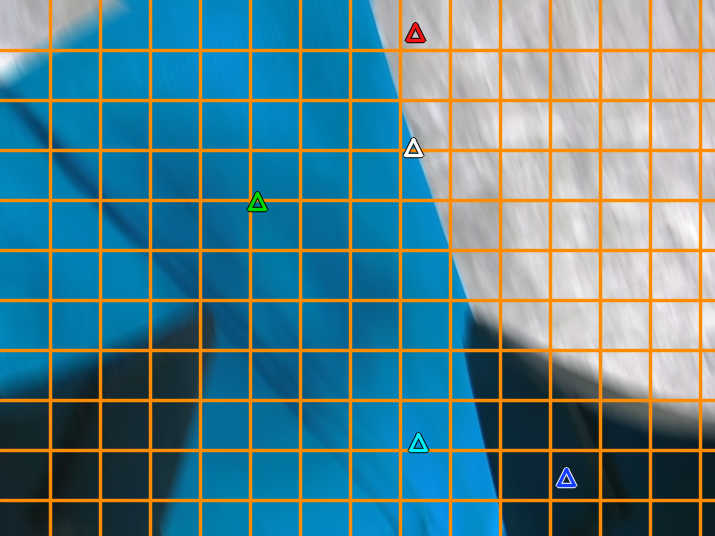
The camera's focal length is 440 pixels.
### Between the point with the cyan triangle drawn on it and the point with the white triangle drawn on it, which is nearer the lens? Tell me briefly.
The point with the white triangle drawn on it, it seems.

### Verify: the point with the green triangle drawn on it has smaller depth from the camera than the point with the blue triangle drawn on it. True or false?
False.

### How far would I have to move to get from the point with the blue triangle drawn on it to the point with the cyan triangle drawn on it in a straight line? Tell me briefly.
Just about 0.204 meters.

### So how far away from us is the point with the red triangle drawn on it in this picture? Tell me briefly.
0.182 meters from the camera.

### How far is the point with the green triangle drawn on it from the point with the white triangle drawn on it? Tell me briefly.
Close to 0.074 meters.

